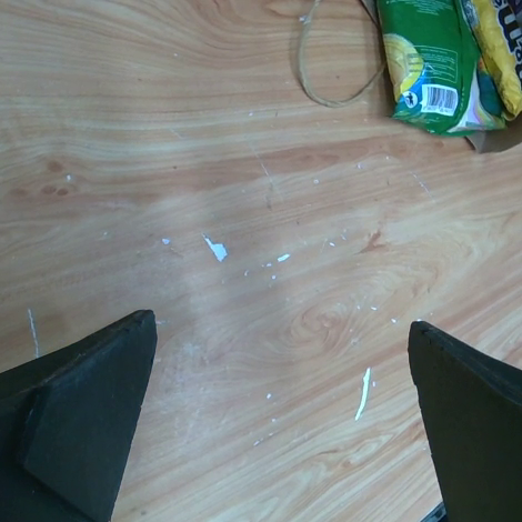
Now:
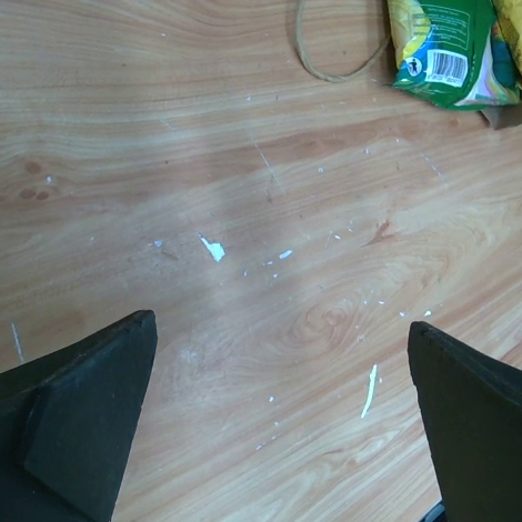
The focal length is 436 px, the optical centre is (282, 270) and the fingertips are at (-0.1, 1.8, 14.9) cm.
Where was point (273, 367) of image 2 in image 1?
[271, 364]
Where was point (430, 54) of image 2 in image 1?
[424, 89]
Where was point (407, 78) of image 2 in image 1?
[404, 110]
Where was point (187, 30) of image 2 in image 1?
[196, 52]
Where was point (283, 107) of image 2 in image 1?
[282, 123]
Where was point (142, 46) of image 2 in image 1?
[156, 63]
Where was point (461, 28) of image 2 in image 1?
[450, 64]
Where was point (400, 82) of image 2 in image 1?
[399, 114]
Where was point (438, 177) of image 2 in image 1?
[425, 193]
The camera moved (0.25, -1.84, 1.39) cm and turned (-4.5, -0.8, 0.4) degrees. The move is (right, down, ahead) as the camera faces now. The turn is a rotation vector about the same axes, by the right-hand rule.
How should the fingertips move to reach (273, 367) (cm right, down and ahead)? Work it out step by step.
Same point in image 1: (271, 364)
Lens distortion: small
With the camera's turn undone = (271, 364) rotated by (4.5, 0.8, -0.4) degrees = (278, 329)
Disparity in y = 329 - 367 = -38 px
Pixels from centre = 329 - 270 = 59 px
Depth = (focal length * move down - pixels from centre * move ahead) / disparity = (436 * (-1.84) - 59 * 1.39) / (-38) = (-802.24 - 82.01) / (-38) = -884.25 / (-38) = 23.3 cm
Right of the camera = (x - centre x) * depth / focal length = (273 - 282) * 23.3 / 436 = -0.5 cm
Down from the camera = (y - centre y) * depth / focal length = (367 - 270) * 23.3 / 436 = 5.2 cm
Offset = (right, down, depth) - fingertips = (-0.5, 5.2, 23.3) - (-0.1, 1.8, 14.9) = (-0.4, 3.4, 8.4) cm
Between the fingers? no
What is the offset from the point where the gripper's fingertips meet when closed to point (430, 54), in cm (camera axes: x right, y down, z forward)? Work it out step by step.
Same point in image 1: (424, 89)
Lens distortion: small
With the camera's turn undone = (424, 89) rotated by (4.5, 0.8, -0.4) degrees = (435, 45)
Disparity in y = 45 - 54 = -9 px, too small to triangulate
Depth by eye ≈ 25.8 cm
Right of the camera ≈ 8.9 cm
Down from the camera ≈ -12.9 cm
Offset = (right, down, depth) - fingertips = (8.9, -12.9, 25.8) - (-0.1, 1.8, 14.9) = (9.0, -14.7, 10.9) cm
Between the fingers? no
